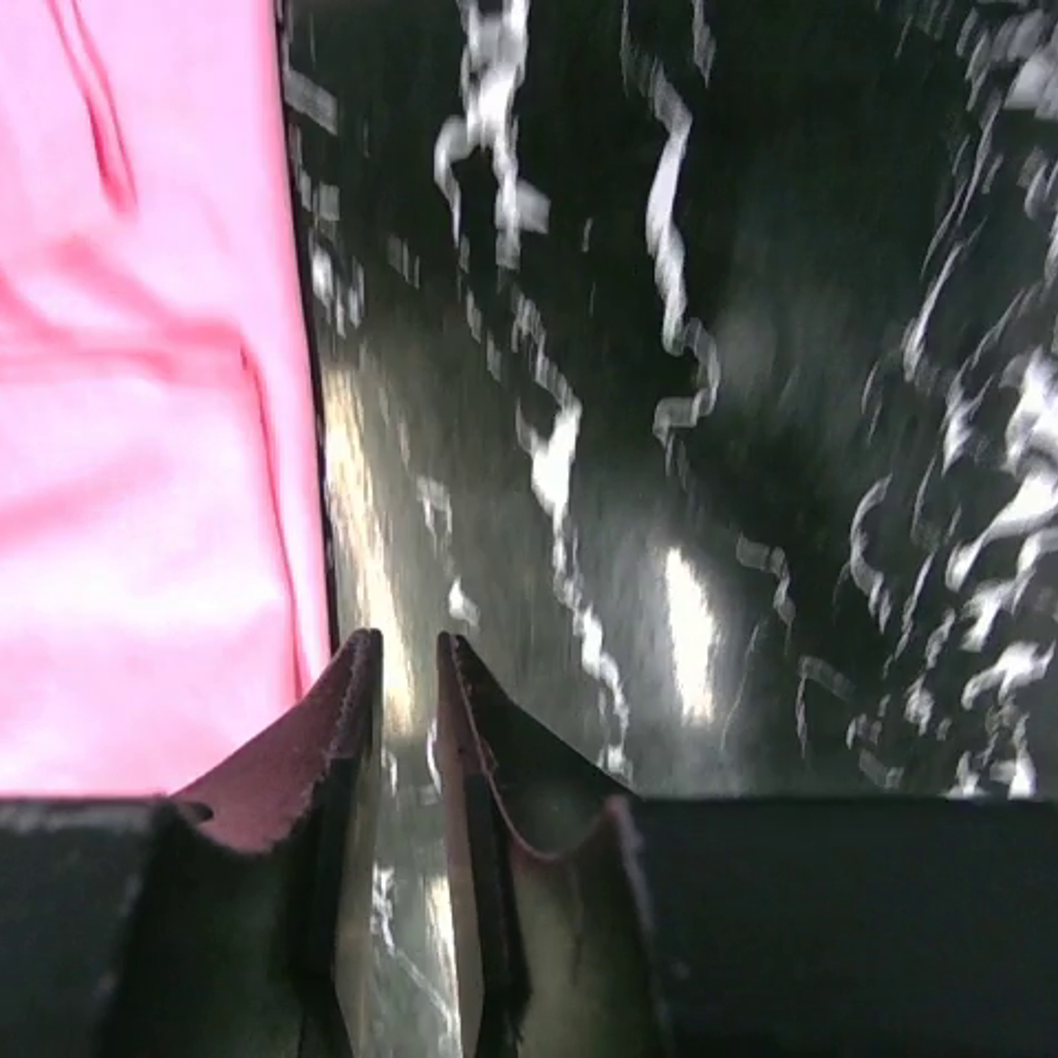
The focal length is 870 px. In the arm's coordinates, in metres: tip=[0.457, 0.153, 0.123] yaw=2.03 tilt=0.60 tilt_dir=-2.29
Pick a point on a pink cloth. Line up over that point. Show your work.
Pink cloth: at (14, 483)
Spot straight below the gripper: (507, 486)
Offset right in the image ≈ -0.161 m
Offset up in the image ≈ -0.005 m
Image right, in the arm's axes = (cos(yaw), sin(yaw)) = (cos(2.03), sin(2.03)) = (-0.443, 0.896)
Image up, in the arm's axes = (-sin(yaw), cos(yaw)) = (-0.896, -0.443)
Move = offset right * image right + offset up * image up = -0.161 * (-0.443, 0.896) + (-0.005) * (-0.896, -0.443) = (0.076, -0.142) m
Target = tip + move = (0.457, 0.153) + (0.076, -0.142) = (0.533, 0.011) m
Distance to move = sqrt(0.076^2 + (-0.142)^2) = 0.161 m
Lined up before the move (within 0.02 m)? 0.161 >= 0.02, so no
